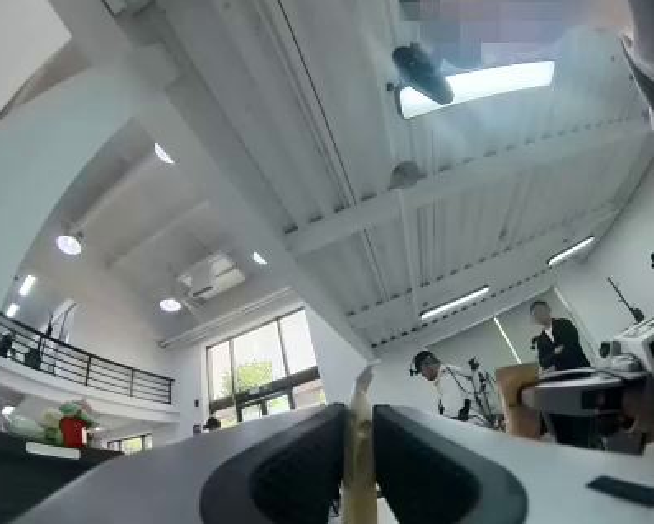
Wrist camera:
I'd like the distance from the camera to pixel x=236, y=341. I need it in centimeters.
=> 681.1 centimeters
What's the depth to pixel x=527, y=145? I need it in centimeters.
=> 192.7 centimeters
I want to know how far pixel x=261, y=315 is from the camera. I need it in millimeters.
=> 6802 millimeters
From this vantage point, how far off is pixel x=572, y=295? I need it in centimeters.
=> 415.1 centimeters
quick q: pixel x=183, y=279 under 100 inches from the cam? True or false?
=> false
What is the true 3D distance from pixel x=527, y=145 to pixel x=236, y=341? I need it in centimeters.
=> 754.9 centimeters
